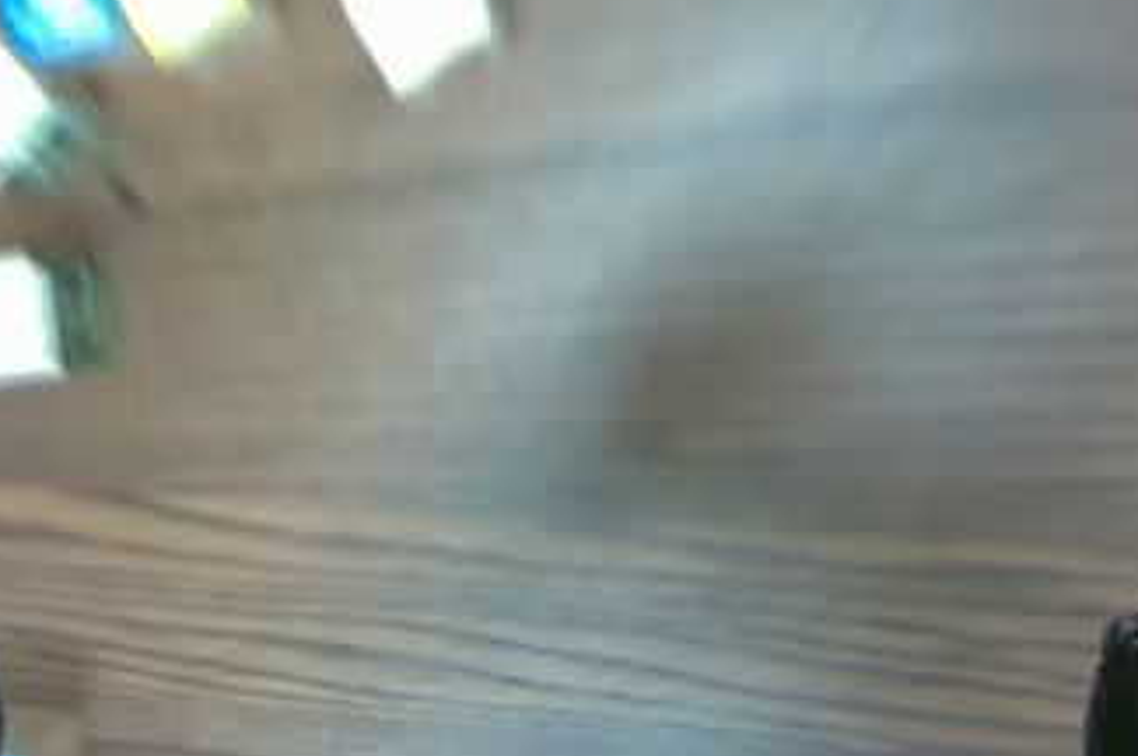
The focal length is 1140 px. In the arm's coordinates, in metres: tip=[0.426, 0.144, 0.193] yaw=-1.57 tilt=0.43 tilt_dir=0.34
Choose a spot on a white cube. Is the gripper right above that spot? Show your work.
White cube: at (418, 1)
Where the gripper would land: (659, 379)
Gap right in the image: about -0.058 m
Gap up in the image: about 0.094 m
Image right, in the arm's axes = (cos(yaw), sin(yaw)) = (cos(-1.57), sin(-1.57)) = (0.001, -1.000)
Image up, in the arm's axes = (-sin(yaw), cos(yaw)) = (1.000, 0.001)
Move = gap right * image right + gap up * image up = -0.058 * (0.001, -1.000) + 0.094 * (1.000, 0.001) = (0.094, 0.058) m
New position = tip + move = (0.426, 0.144) + (0.094, 0.058) = (0.520, 0.202) m
Distance to move = sqrt(0.094^2 + 0.058^2) = 0.110 m
Lined up (within 0.02 m)? 0.110 >= 0.02, so no
